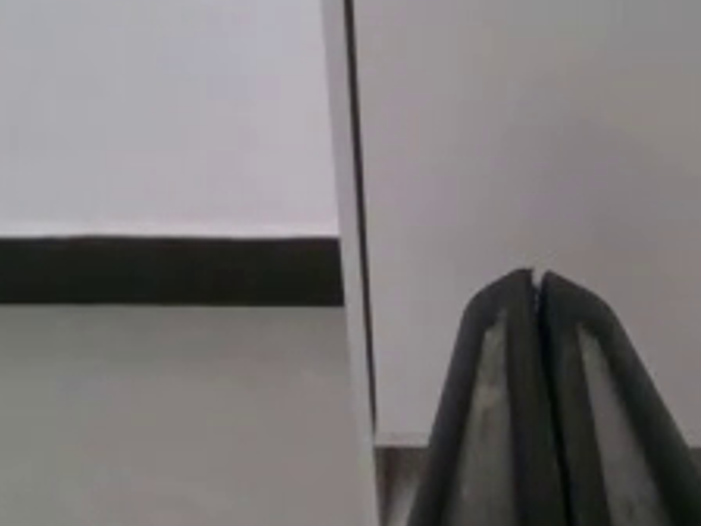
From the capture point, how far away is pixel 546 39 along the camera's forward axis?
0.412 meters

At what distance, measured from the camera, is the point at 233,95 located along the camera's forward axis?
0.759 meters

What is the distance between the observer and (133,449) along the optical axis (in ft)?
2.556

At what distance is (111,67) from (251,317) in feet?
0.755

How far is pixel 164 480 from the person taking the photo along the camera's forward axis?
0.758 metres

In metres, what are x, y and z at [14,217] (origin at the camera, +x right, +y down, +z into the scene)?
(-0.262, -0.034, 0.842)

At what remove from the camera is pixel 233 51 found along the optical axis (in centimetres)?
73.5

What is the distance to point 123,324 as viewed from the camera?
875 mm

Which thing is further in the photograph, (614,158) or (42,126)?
(42,126)

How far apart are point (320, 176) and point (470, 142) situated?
0.362 m

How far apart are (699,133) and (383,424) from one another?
0.770ft

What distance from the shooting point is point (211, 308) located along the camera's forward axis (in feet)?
2.874

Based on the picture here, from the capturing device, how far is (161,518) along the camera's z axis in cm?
73.3

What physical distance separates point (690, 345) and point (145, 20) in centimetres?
42.6

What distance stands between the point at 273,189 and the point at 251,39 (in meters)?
0.125

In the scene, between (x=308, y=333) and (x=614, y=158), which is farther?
(x=308, y=333)

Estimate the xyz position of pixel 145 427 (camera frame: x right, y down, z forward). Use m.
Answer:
(-0.154, 0.125, 0.793)

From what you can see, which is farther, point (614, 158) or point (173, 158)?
point (173, 158)

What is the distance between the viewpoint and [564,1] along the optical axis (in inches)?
15.80

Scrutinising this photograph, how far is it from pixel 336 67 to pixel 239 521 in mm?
410

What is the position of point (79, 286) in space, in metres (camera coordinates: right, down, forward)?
(-0.221, 0.021, 0.874)
